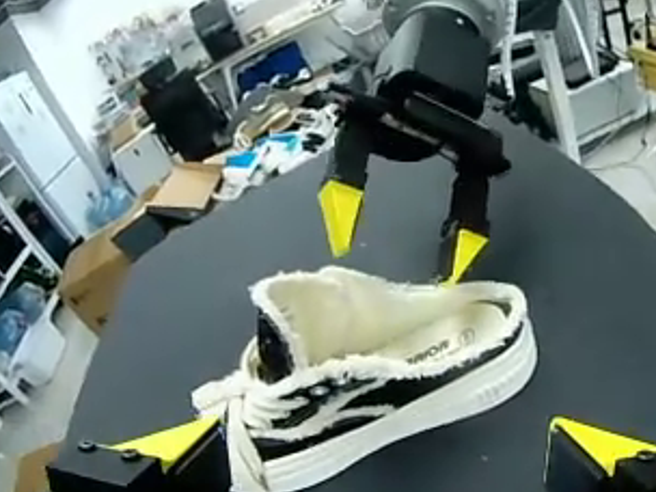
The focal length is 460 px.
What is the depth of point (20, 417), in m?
2.064
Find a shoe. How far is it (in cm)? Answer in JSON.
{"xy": [376, 374], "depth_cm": 23.7}
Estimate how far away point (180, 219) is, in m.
1.406
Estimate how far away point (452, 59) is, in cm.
27.6
